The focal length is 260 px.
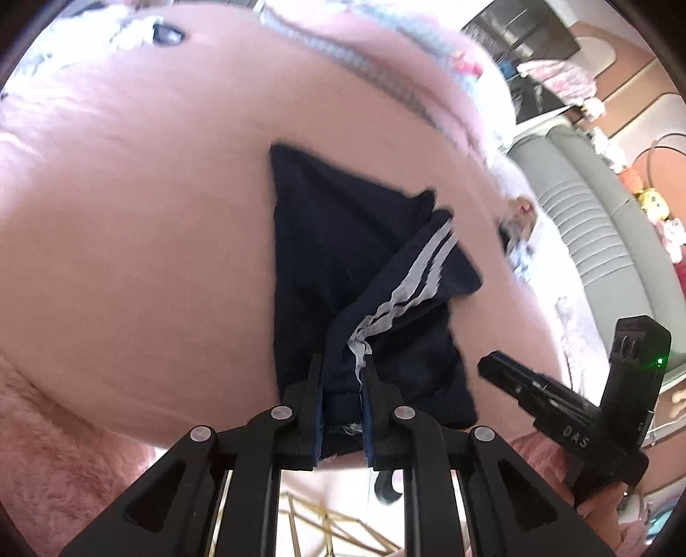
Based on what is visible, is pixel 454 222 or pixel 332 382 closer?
pixel 332 382

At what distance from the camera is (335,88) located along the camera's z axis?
1.256 ft

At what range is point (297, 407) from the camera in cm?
8.6

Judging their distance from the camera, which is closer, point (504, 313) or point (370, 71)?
point (504, 313)

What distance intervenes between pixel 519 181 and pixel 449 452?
1.22m

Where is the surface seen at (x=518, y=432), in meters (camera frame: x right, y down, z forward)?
(0.216, 0.168, 0.233)

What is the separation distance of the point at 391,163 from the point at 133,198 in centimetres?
30.6

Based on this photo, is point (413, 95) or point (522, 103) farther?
point (522, 103)

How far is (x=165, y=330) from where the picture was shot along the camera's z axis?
0.11 metres

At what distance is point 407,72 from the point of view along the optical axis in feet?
1.72

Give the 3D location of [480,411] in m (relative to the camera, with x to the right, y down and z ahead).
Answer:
(0.137, 0.115, 0.211)

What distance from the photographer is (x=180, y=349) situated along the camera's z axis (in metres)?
0.11

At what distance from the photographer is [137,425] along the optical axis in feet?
0.28

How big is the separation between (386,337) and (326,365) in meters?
0.07

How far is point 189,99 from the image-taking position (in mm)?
190

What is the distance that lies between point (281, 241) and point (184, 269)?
0.07 m

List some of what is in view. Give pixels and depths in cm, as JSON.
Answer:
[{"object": "dark navy garment", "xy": [326, 240], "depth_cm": 19.0}, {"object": "pink bed", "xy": [129, 214], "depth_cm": 12.3}]

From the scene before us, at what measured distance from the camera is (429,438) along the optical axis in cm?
6.5
